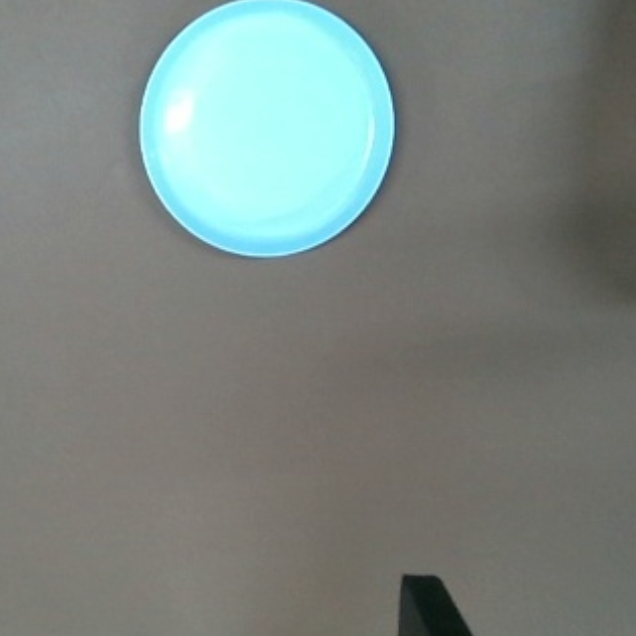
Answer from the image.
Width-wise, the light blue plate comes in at nineteen centimetres.
